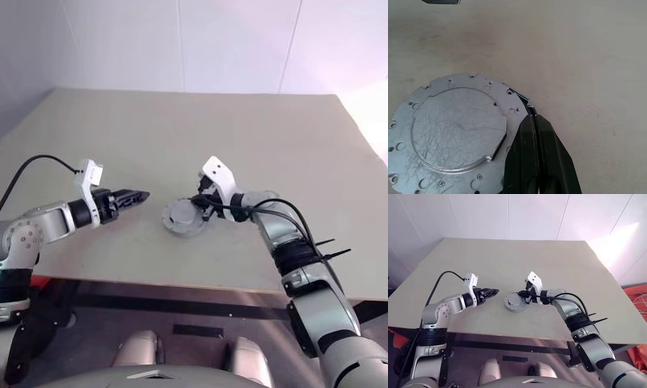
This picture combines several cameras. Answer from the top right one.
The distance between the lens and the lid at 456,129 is 9.2 centimeters.
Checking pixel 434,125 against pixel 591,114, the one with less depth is pixel 434,125.
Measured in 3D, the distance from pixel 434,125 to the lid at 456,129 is 1.4 centimeters.
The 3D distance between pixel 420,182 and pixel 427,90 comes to 5.6 centimeters.
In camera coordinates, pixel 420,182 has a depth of 7.7 centimeters.
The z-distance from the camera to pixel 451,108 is 9.9 centimeters.
